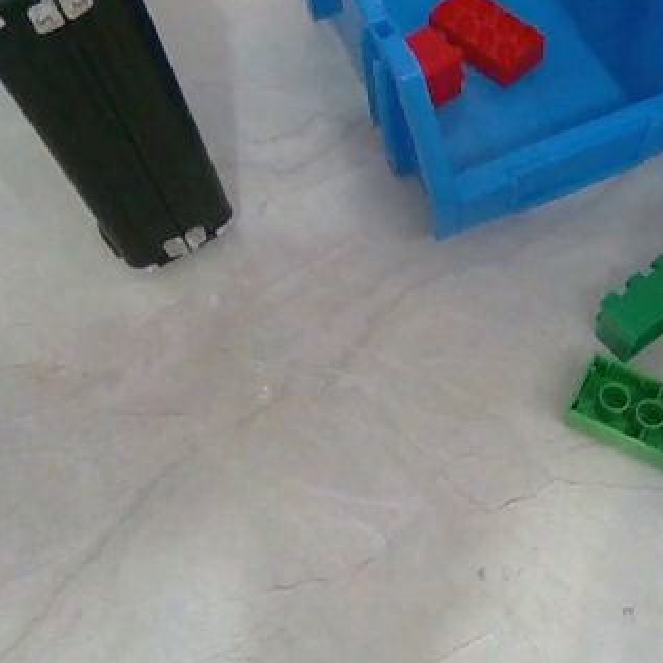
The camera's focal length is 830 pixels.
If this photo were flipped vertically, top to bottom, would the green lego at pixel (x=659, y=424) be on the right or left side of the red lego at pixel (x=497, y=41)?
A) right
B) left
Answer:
A)
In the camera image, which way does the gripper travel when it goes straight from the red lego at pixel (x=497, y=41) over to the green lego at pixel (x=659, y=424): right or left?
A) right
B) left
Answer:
A)
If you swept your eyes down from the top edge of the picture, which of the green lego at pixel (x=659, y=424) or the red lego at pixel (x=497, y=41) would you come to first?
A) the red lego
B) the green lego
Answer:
A)
